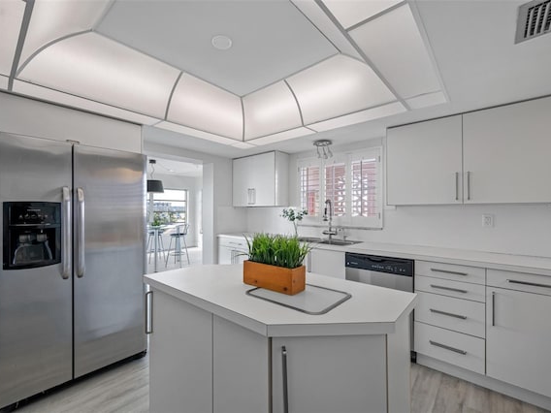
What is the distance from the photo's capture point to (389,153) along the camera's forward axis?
116 inches

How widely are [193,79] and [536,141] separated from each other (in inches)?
116

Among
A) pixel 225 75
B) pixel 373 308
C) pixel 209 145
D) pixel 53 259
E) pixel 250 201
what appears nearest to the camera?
pixel 373 308

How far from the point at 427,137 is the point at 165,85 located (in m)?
2.53

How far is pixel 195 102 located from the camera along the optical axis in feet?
8.90

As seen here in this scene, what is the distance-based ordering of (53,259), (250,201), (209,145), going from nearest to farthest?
(53,259) < (209,145) < (250,201)

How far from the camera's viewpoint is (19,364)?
1846 mm

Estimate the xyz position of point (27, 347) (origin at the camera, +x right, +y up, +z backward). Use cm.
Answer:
(-173, -98, -187)

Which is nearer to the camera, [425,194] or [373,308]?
[373,308]

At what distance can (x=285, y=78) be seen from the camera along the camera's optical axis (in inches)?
95.6

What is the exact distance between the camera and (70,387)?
2103mm

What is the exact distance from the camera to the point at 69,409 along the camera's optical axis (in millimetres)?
1866

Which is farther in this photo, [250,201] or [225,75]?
[250,201]

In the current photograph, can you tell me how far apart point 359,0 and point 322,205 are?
9.06 feet

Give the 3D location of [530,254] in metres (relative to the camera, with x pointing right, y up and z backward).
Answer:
(2.25, -0.42, -2.43)

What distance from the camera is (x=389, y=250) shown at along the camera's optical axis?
8.72ft

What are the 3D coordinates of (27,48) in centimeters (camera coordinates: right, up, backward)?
(-156, 99, -169)

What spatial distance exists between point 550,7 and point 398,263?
6.38 ft

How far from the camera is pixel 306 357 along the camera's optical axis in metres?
1.03

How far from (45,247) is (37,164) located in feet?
1.99

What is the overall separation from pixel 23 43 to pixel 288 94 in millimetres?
1962

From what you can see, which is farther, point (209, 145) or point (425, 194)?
point (209, 145)

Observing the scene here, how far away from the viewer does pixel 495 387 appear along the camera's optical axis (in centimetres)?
213
